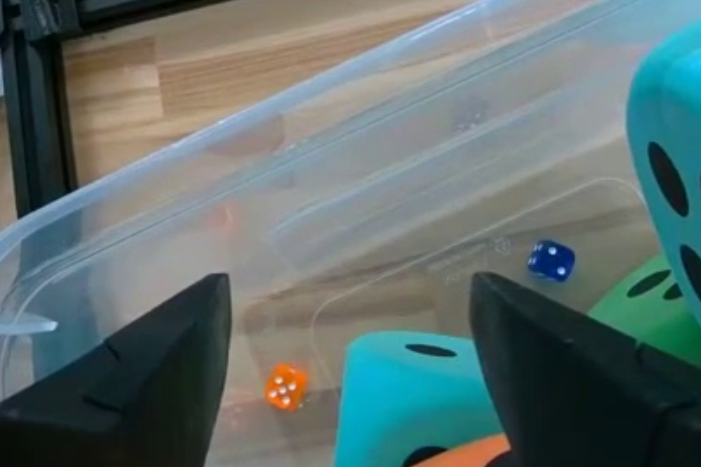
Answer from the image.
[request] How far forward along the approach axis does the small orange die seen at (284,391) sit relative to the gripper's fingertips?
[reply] 4.0 inches.
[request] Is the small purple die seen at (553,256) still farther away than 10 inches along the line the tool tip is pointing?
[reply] No.
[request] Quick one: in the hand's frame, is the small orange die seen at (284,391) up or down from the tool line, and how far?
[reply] Down by 4.2 inches.
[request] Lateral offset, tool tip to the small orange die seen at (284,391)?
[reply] Left by 0.7 inches.
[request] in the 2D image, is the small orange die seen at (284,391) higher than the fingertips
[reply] No.
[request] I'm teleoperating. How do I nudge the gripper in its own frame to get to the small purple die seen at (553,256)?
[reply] Right by 3.6 inches, down by 1.8 inches and forward by 4.4 inches.
